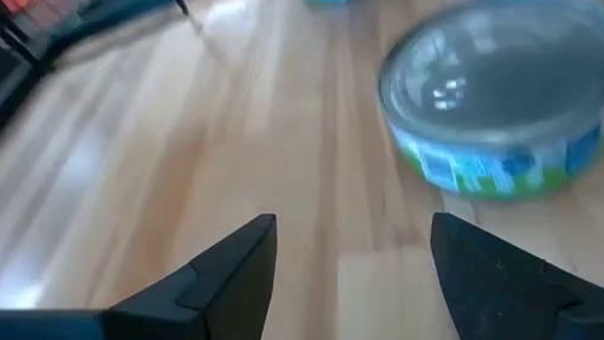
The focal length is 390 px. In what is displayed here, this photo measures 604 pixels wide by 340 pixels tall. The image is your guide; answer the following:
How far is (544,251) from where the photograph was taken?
12.2 centimetres

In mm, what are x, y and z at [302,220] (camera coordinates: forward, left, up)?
(173, -1, -22)

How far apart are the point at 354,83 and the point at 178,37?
0.719 ft

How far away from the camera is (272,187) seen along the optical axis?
19.4 cm

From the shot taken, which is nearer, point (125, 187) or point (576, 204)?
point (576, 204)

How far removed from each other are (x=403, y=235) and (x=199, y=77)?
0.705 feet

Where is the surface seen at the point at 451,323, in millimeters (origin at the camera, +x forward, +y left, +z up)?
(121, -48, -49)

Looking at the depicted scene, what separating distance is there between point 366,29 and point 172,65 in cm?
17.5

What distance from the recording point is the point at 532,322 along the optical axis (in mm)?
63

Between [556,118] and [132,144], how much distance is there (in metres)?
0.258

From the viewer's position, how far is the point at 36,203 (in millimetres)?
287

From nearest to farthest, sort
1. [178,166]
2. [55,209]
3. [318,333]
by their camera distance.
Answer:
[318,333] < [178,166] < [55,209]

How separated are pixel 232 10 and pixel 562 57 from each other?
0.292 m

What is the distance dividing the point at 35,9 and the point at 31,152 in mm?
4452

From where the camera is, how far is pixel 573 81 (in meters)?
0.118

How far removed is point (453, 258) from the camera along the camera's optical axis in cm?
9.1

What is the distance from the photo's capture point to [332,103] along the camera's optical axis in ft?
0.702

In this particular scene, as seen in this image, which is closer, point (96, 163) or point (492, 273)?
point (492, 273)

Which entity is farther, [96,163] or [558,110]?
[96,163]

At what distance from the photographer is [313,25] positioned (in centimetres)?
27.5

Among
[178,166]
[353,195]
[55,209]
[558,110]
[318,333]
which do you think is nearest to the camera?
[558,110]

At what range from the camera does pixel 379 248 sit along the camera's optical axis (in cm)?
14.8

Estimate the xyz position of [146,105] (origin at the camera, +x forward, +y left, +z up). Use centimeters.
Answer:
(30.9, 12.1, 5.0)
